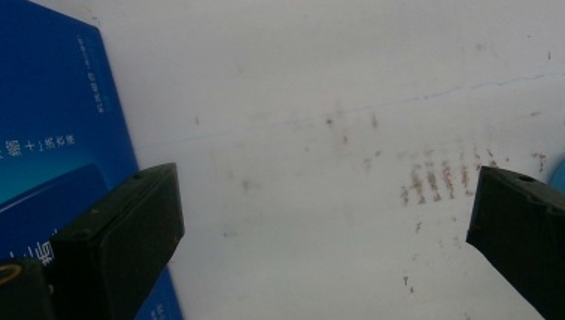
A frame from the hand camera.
1. is the spot at (x=296, y=175) further away than 4 inches from cam
yes
2. Which is closer to the camera if you compare the spot at (x=440, y=280) and the spot at (x=39, y=175)?
spot at (x=39, y=175)
3. distance from the spot at (x=357, y=2) to the spot at (x=296, y=175), in inches?
5.0
